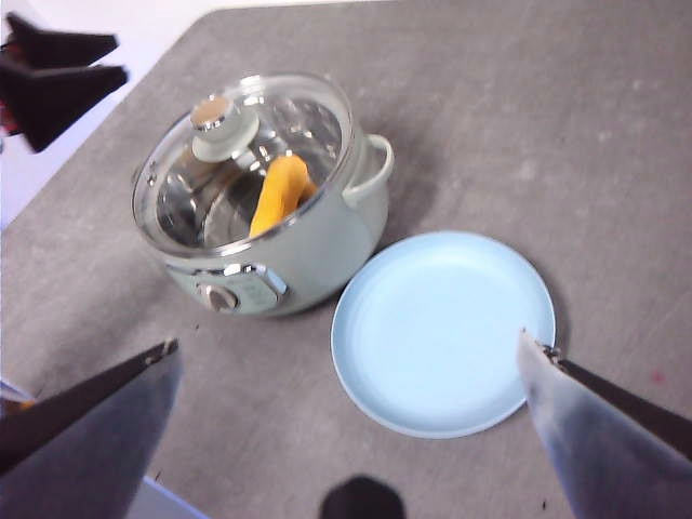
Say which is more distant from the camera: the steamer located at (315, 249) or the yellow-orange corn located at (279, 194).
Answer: The yellow-orange corn.
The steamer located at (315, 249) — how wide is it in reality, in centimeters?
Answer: 22.9 centimeters.
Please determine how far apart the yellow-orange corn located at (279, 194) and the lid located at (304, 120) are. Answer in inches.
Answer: 3.6 inches.
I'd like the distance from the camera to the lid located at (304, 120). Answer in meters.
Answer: 0.535 meters.
